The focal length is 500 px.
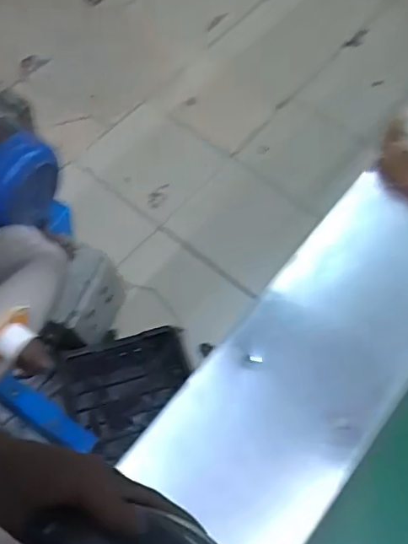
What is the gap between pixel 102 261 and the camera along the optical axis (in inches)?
47.28

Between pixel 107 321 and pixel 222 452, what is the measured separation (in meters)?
0.76

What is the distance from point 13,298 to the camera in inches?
22.35

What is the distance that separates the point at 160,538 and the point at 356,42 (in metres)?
2.13

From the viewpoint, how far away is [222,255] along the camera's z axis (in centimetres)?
175.1

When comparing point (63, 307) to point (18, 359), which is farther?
point (63, 307)

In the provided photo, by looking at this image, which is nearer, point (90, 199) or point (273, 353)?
point (273, 353)

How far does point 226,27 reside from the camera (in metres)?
2.09

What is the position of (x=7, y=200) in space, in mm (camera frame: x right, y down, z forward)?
(-401, -145, 983)

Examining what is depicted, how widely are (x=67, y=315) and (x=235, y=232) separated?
73.8cm

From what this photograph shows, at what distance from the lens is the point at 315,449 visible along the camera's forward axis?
68.1 centimetres

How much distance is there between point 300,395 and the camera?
0.71 metres

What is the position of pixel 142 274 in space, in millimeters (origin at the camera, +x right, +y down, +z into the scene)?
(-210, 10, 1641)

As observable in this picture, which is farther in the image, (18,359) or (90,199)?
(90,199)

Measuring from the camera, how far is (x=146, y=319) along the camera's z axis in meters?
1.55

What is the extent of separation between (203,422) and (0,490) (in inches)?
14.12

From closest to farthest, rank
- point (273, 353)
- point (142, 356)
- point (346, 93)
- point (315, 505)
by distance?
point (315, 505) < point (273, 353) < point (142, 356) < point (346, 93)

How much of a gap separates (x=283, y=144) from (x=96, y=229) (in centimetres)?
72.5

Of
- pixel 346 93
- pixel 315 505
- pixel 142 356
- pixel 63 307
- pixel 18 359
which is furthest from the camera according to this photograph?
pixel 346 93

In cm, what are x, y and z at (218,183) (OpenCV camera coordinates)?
(3.7, -28.6, 170.0)

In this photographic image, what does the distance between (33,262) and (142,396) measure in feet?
2.46

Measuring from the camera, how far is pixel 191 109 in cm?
196.9

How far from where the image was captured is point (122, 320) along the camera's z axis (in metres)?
1.54
